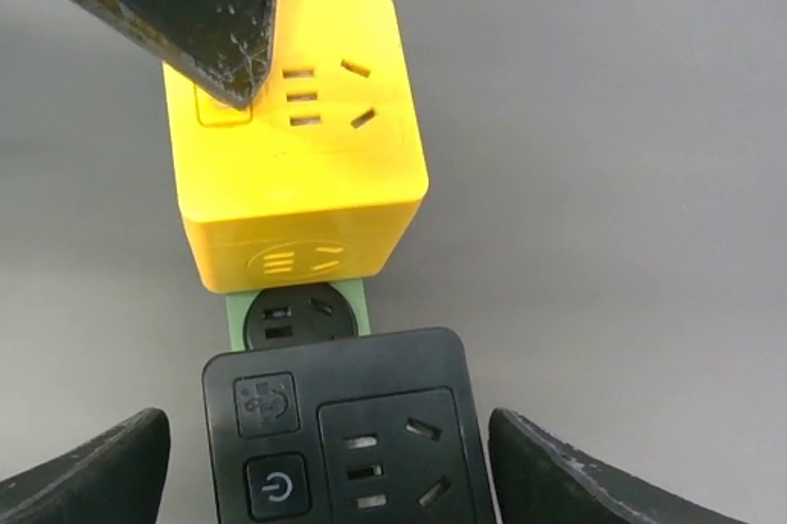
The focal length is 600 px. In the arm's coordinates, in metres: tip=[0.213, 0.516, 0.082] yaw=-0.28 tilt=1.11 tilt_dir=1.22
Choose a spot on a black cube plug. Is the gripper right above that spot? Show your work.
Black cube plug: pixel (354, 498)
Going straight down, the gripper lands at: (328, 425)
Error right in the image ≈ 0.003 m
Error up in the image ≈ -0.017 m
Image right, in the arm's axes = (cos(yaw), sin(yaw)) = (cos(-0.28), sin(-0.28)) = (0.961, -0.276)
Image up, in the arm's axes = (-sin(yaw), cos(yaw)) = (0.276, 0.961)
Move = error right × image right + error up × image up = 0.003 × (0.961, -0.276) + (-0.017) × (0.276, 0.961) = (-0.002, -0.017) m
Target = tip + move = (0.213, 0.516) + (-0.002, -0.017) = (0.211, 0.499) m
Length of the move = √((-0.002)² + (-0.017)²) = 0.017 m
Lined up (within 0.02 m)? 0.017 < 0.02, so yes
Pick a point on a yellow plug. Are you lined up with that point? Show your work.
Yellow plug: pixel (304, 186)
Going straight down, the gripper lands at: (328, 425)
Error right in the image ≈ -0.010 m
Error up in the image ≈ 0.052 m
Image right, in the arm's axes = (cos(yaw), sin(yaw)) = (cos(-0.28), sin(-0.28)) = (0.961, -0.276)
Image up, in the arm's axes = (-sin(yaw), cos(yaw)) = (0.276, 0.961)
Move = error right × image right + error up × image up = -0.010 × (0.961, -0.276) + 0.052 × (0.276, 0.961) = (0.005, 0.053) m
Target = tip + move = (0.213, 0.516) + (0.005, 0.053) = (0.218, 0.569) m
Length of the move = √(0.005² + 0.053²) = 0.053 m
Lined up (within 0.02 m)? 0.053 ≥ 0.02, so no
